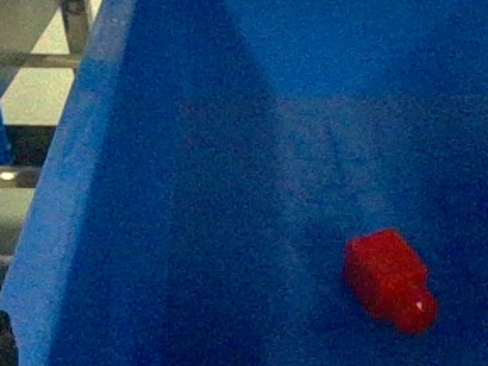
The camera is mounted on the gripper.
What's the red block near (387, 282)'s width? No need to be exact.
0.04 m

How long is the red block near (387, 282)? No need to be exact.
0.06 m

